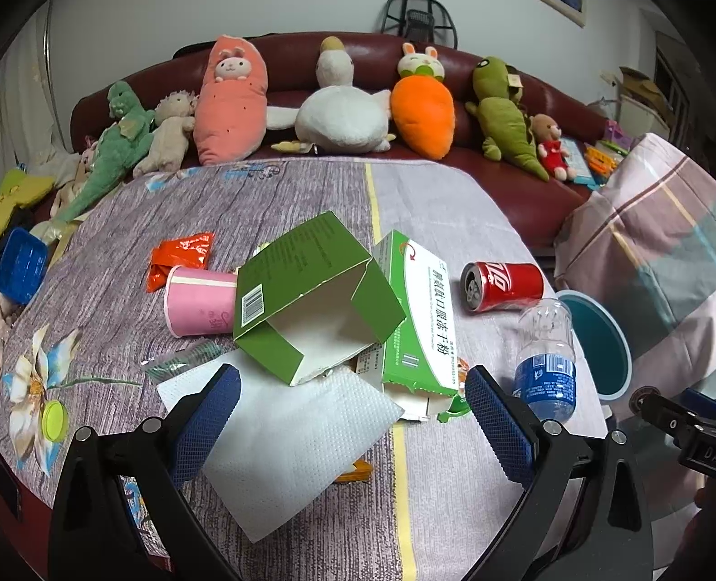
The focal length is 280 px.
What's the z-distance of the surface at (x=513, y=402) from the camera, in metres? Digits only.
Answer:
0.076
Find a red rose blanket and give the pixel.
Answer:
not in frame
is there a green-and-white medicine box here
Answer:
yes
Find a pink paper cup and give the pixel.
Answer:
(x=200, y=305)
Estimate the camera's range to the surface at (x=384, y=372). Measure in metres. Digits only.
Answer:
0.179
